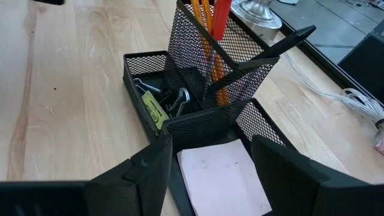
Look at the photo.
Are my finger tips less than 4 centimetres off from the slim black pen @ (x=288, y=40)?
No
